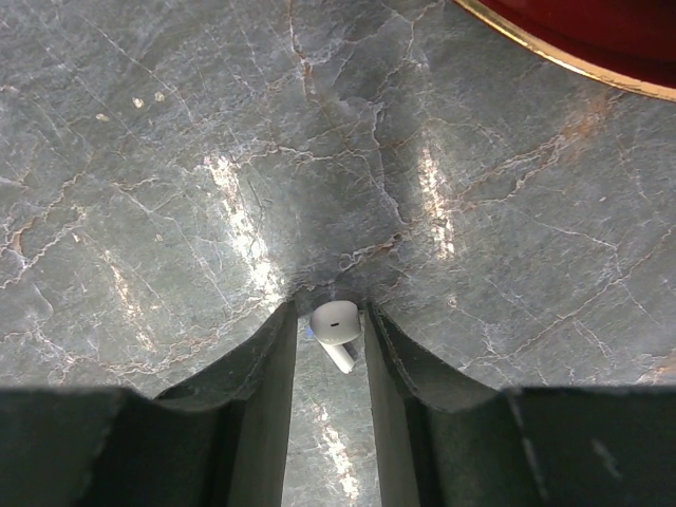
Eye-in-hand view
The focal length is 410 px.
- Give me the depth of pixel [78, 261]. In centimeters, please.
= 15.0
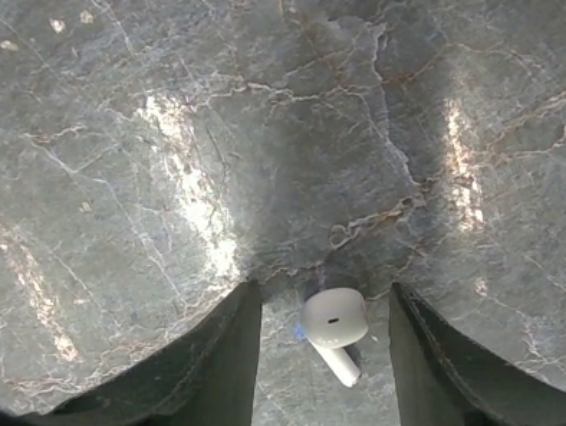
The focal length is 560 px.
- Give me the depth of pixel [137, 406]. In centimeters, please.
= 7.4
